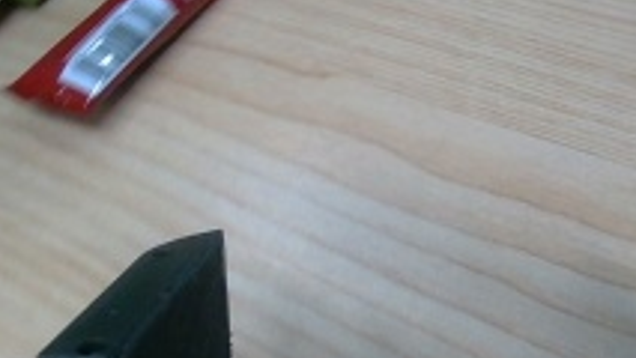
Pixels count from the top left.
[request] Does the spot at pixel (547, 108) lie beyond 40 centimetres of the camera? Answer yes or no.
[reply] no
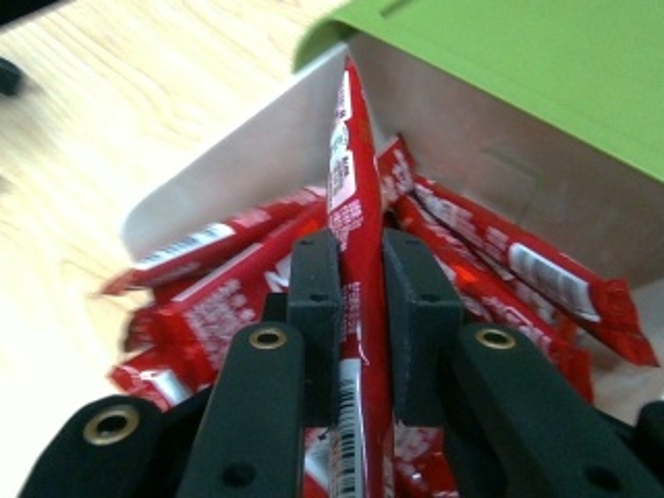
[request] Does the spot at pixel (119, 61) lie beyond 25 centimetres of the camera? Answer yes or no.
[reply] yes
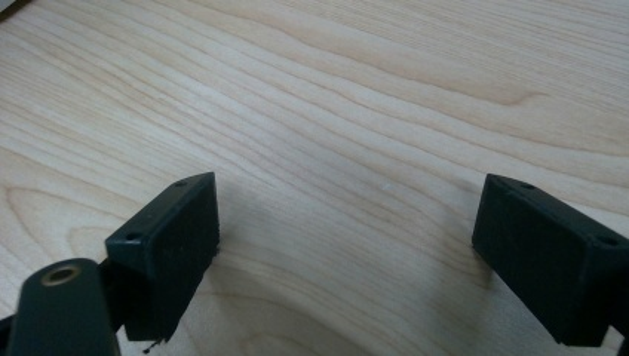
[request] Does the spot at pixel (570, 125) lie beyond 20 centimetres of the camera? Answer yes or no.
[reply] no
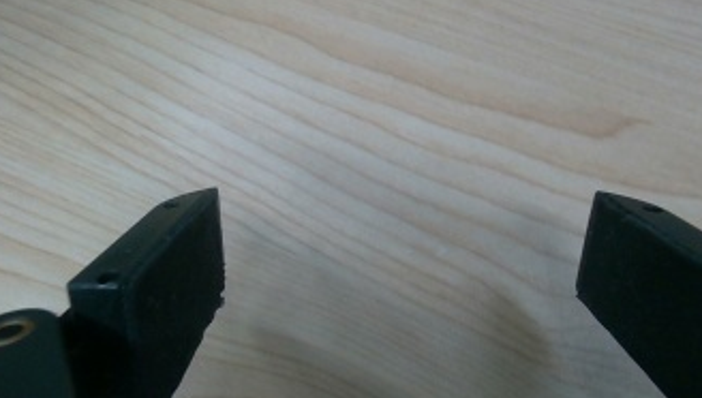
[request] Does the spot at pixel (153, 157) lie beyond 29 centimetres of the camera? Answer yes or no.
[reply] no
